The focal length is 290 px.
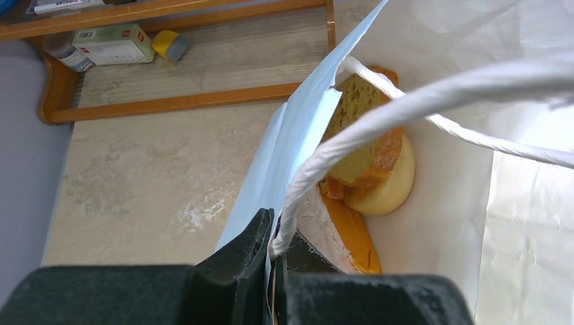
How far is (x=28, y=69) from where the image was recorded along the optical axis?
0.469m

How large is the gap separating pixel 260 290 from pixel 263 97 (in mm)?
374

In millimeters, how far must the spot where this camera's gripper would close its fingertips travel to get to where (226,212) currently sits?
262

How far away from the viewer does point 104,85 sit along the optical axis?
1.650ft

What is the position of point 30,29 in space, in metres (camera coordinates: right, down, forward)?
(-0.324, -0.169, 0.359)

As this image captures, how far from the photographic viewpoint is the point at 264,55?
47.7 centimetres

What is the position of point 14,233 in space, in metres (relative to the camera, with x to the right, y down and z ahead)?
(-0.397, 0.097, 0.415)

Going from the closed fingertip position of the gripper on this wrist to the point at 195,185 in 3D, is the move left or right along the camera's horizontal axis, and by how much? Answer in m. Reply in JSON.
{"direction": "left", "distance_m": 0.128}

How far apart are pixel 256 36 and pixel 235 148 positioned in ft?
0.678

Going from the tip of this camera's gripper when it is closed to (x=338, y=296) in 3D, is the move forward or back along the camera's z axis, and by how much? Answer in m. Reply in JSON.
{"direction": "back", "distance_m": 0.116}

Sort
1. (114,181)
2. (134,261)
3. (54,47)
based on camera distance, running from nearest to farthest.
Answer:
(134,261) → (114,181) → (54,47)

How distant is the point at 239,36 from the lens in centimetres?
49.8

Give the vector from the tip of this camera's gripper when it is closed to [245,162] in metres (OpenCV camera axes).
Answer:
(-0.058, -0.029, 0.269)

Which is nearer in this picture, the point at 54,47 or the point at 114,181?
the point at 114,181

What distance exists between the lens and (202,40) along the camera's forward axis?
1.657 ft

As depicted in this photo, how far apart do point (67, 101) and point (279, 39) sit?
38.4 cm

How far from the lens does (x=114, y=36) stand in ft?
1.488

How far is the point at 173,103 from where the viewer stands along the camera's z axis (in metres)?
0.455

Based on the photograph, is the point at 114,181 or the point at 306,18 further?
the point at 306,18

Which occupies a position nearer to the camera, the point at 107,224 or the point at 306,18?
the point at 107,224

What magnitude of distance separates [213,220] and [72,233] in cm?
21.4

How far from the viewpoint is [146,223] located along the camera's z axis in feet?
1.332

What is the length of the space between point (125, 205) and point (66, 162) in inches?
5.49

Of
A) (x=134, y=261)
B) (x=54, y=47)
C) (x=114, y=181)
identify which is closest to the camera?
(x=134, y=261)

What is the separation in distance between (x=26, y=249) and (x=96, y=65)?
321 mm

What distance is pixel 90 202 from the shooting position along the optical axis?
42.9cm

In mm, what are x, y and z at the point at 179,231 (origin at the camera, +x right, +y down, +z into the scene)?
(-152, 90, 395)
